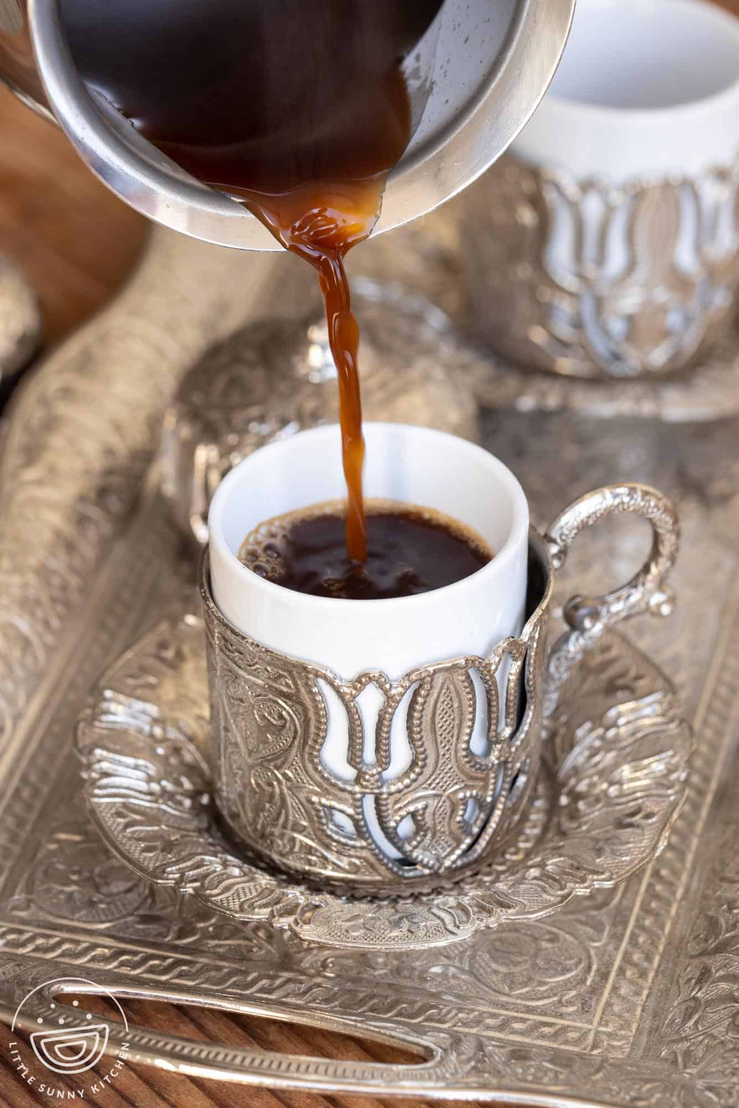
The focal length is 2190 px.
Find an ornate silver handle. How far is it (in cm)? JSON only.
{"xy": [646, 576], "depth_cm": 43.8}
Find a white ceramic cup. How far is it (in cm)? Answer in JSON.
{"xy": [381, 619], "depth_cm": 39.3}
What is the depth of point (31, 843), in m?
0.446
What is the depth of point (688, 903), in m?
0.434
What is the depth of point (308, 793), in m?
0.412
